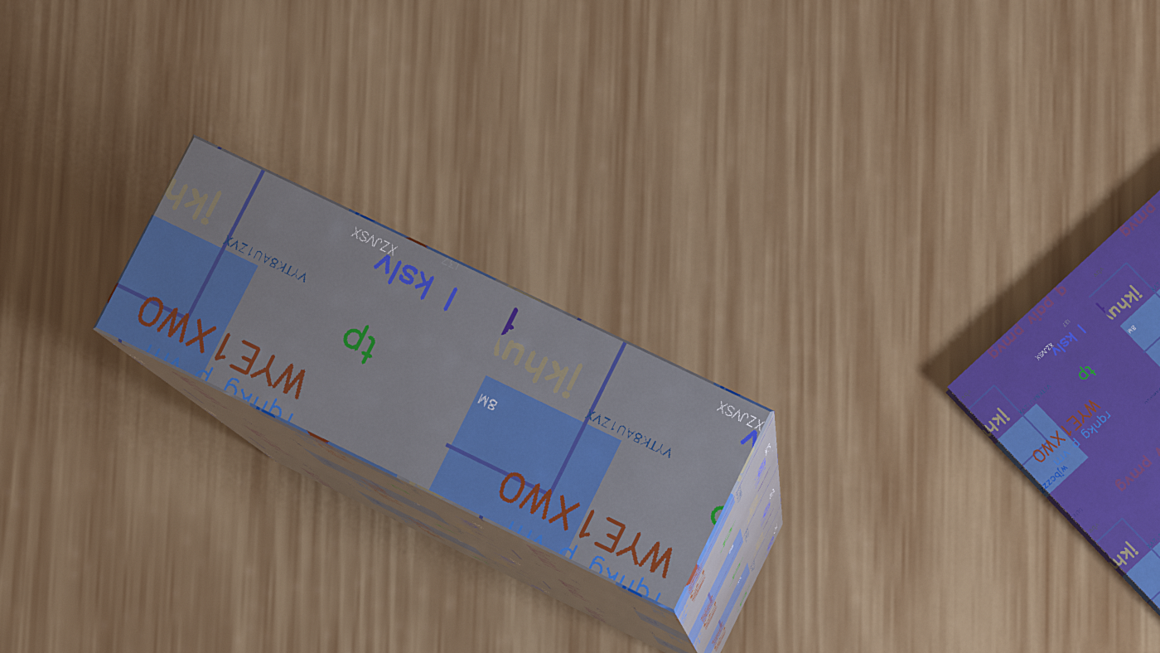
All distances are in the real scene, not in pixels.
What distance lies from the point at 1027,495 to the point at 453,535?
0.230 m

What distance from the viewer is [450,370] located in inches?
33.19

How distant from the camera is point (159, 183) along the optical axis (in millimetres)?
1170

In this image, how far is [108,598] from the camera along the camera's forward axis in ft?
3.755

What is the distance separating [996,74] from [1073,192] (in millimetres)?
54

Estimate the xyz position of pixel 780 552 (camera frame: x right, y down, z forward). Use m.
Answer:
(0.074, 0.083, 1.129)

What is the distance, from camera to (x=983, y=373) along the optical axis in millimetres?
1120

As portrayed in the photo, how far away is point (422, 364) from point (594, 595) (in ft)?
0.459

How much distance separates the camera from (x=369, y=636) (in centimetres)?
113.5

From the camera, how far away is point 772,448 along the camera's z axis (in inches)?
35.32

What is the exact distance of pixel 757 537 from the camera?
102.2 centimetres

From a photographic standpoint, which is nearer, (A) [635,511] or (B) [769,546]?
(A) [635,511]

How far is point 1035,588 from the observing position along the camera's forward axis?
3.675 ft

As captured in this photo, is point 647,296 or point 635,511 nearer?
point 635,511

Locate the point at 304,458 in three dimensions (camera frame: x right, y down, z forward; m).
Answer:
(-0.090, 0.043, 1.005)

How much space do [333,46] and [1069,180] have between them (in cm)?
28.4
